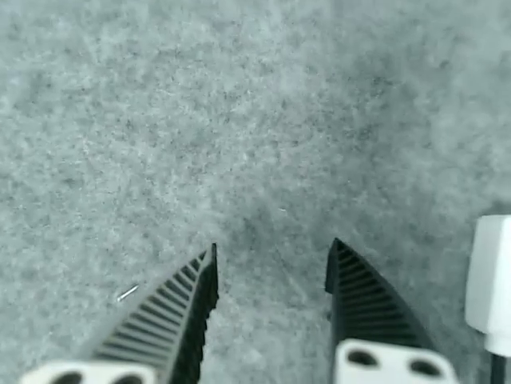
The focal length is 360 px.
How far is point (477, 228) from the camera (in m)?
0.165
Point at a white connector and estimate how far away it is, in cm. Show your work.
Location: (489, 284)
Endpoints: (487, 215), (487, 350)
Span in pixels = 350 - 215 = 135 px
Real span ≈ 5.7 cm
Distance from the camera = focal length · real span / span in pixels = 360 · 5.7 / 135 = 15.2 cm
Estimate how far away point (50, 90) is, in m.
0.157
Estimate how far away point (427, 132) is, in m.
0.168
